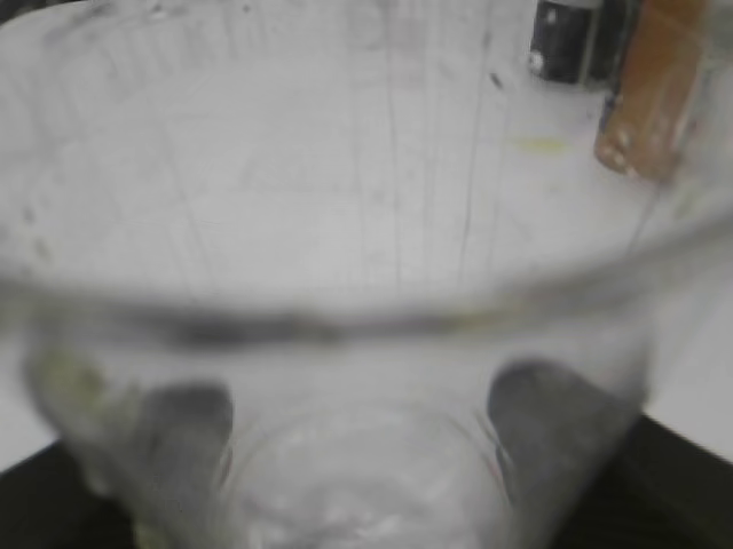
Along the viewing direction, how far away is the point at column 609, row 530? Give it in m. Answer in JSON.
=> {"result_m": 0.068}
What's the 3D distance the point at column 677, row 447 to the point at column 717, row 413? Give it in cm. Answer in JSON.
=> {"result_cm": 11.0}
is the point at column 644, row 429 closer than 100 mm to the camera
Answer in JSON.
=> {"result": true}
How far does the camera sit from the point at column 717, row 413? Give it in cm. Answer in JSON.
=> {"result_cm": 16.5}
